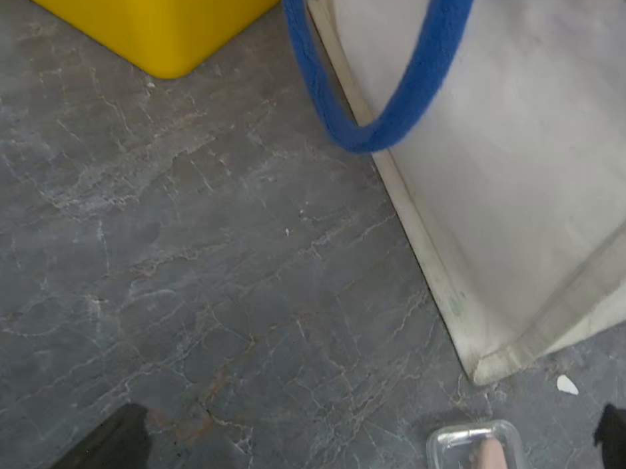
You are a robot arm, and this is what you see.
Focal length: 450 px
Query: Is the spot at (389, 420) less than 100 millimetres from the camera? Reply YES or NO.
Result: NO
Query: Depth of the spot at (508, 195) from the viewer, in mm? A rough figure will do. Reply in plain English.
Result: 164 millimetres, roughly.
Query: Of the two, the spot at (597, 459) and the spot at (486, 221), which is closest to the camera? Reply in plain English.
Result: The spot at (486, 221), I think.
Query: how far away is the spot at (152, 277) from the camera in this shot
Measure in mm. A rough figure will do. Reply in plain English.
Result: Looks like 260 millimetres.
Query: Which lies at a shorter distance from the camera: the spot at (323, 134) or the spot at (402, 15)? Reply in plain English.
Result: Closer: the spot at (402, 15)
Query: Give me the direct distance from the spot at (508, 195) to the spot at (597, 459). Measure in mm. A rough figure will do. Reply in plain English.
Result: roughly 154 millimetres
